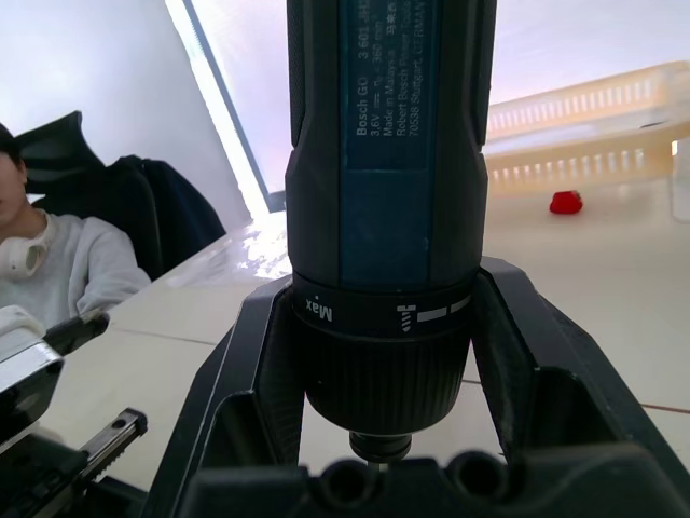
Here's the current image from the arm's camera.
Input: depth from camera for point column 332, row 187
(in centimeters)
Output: approximately 6.9 cm
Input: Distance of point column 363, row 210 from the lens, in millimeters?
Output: approximately 68 mm
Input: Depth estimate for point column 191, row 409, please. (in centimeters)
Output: approximately 6.2 cm
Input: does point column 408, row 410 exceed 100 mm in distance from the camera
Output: no
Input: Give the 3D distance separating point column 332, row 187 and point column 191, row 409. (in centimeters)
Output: approximately 4.0 cm
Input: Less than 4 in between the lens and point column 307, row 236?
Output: yes
